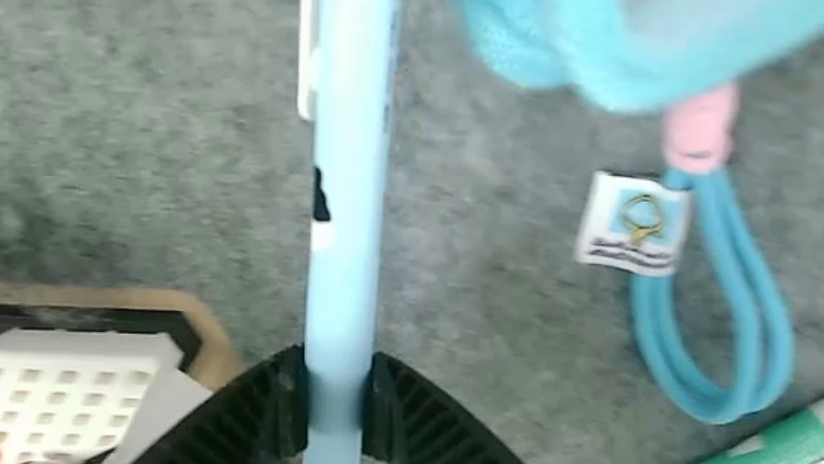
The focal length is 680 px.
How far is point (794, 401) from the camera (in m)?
0.229
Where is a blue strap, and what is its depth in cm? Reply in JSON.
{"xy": [733, 310], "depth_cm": 21.3}
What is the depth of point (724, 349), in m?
0.221
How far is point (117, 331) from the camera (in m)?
0.209
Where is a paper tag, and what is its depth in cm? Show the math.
Pixel: (632, 223)
Opposite edges: (583, 213), (684, 235)
Span in pixels = sqrt((684 - 583)^2 + (235 - 213)^2) = 103 px
Actual span: about 3.2 cm
Distance = focal length * actual span / span in pixels = 680 * 3.2 / 103 = 21.1 cm
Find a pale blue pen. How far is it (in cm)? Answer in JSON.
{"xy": [349, 128], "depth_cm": 10.7}
